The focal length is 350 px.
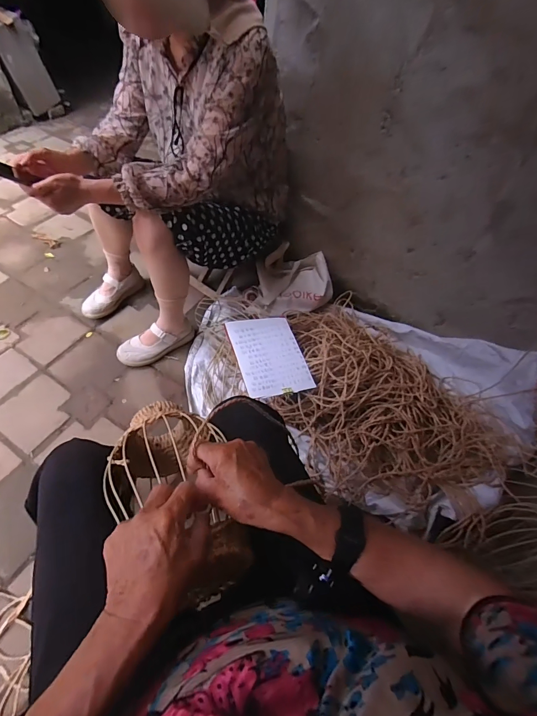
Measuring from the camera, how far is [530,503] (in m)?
0.832

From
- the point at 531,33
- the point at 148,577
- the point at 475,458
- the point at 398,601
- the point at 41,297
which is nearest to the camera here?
the point at 148,577

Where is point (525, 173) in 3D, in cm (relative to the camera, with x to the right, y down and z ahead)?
(60.0, -43.1, 82.4)

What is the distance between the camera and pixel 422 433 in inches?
40.29

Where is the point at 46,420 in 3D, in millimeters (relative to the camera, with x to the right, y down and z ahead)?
(-635, 179, 1010)

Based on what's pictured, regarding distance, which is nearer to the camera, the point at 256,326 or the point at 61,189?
the point at 61,189

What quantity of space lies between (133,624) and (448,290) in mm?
1173

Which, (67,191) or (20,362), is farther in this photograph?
(20,362)

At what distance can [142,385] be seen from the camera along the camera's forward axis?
1099 millimetres

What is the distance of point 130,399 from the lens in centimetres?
105.8

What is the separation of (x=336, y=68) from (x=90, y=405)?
44.19 inches

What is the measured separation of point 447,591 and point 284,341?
2.500 feet

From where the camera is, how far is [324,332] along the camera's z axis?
1.149 metres

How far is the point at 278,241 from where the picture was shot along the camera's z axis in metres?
1.306

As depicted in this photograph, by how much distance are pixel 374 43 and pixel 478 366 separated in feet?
3.246

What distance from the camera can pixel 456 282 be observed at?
1.092 m

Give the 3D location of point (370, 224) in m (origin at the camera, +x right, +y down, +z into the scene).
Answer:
(0.332, -0.436, 1.148)

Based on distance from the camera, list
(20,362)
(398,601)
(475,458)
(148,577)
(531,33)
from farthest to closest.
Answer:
(20,362) > (475,458) > (531,33) > (398,601) > (148,577)

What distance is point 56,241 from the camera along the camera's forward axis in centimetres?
145.3

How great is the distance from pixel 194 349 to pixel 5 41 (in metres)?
2.040

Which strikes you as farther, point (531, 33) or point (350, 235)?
point (350, 235)

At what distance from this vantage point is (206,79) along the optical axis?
2.425ft

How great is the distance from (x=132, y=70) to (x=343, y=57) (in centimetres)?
51.1
